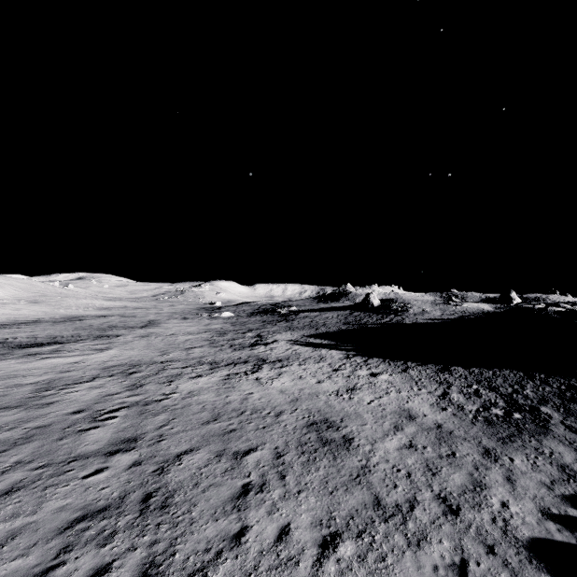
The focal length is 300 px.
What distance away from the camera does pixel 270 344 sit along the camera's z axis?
120ft

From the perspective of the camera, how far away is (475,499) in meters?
9.23

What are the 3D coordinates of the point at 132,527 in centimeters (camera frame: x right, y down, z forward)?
(-398, 612, 764)

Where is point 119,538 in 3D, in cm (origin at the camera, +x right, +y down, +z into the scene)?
(-410, 611, 732)

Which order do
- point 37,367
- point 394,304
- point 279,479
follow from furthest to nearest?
point 394,304, point 37,367, point 279,479

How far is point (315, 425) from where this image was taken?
14.1 meters

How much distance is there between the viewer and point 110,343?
108 ft

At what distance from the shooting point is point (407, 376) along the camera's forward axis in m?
23.0

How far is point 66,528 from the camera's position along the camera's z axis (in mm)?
7542

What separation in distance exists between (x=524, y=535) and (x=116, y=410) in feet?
54.0

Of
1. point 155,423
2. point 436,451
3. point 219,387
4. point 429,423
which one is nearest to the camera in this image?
point 436,451

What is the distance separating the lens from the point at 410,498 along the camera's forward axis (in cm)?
918

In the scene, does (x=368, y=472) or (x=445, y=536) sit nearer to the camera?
(x=445, y=536)

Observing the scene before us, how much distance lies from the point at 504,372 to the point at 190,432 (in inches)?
896

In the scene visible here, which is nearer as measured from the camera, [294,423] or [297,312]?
[294,423]

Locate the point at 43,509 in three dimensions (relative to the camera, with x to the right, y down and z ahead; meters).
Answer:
(-6.64, 6.01, 8.17)

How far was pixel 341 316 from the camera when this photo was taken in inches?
2329

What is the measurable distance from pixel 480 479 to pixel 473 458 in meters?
1.45

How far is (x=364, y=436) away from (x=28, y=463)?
495 inches

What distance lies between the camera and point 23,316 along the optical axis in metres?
53.9

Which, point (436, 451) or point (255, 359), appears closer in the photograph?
point (436, 451)

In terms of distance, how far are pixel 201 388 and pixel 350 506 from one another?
40.8 ft

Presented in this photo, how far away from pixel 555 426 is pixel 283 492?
1434 centimetres
